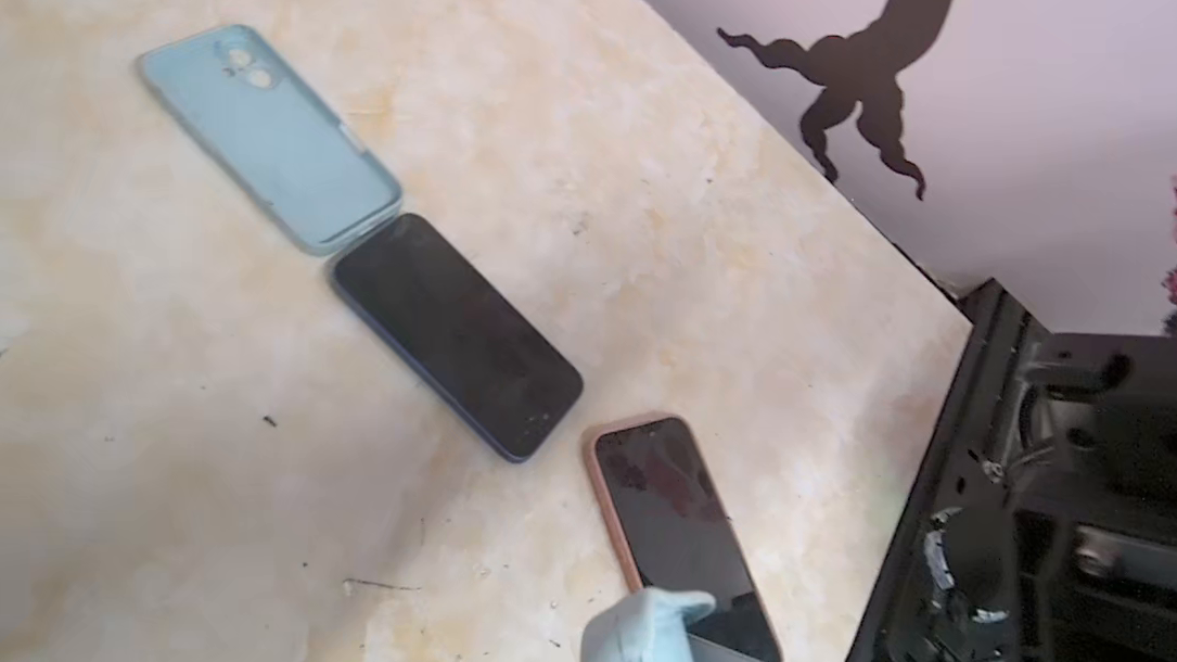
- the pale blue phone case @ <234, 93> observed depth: 0.435 meters
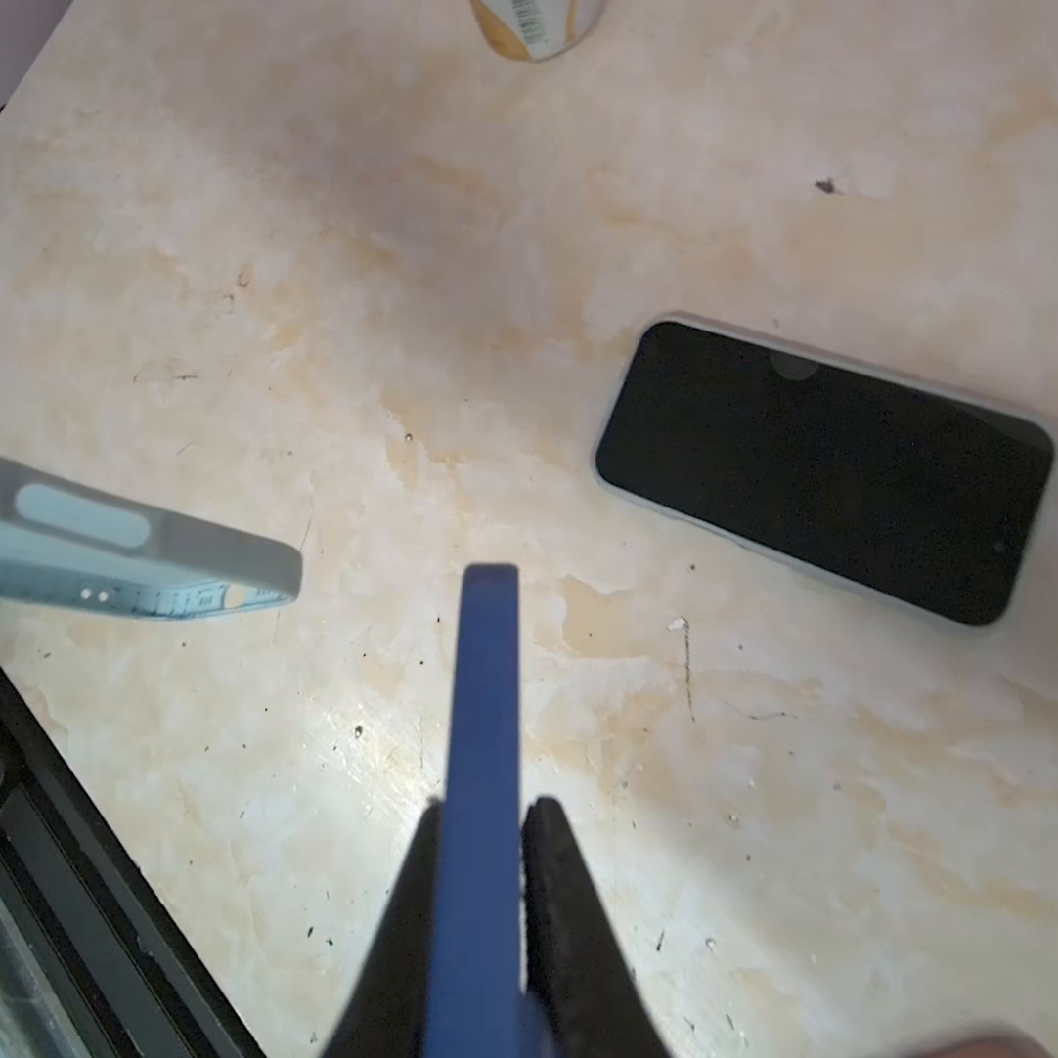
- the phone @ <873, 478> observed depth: 0.237 meters
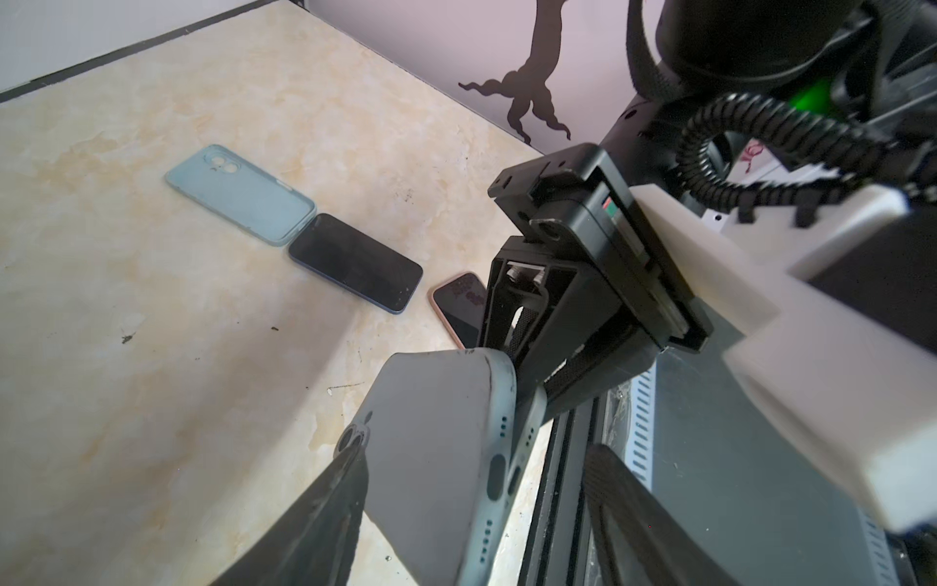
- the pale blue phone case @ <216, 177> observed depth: 0.394 meters
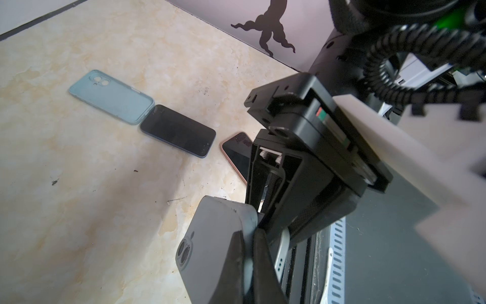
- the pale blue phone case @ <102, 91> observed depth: 0.367 meters
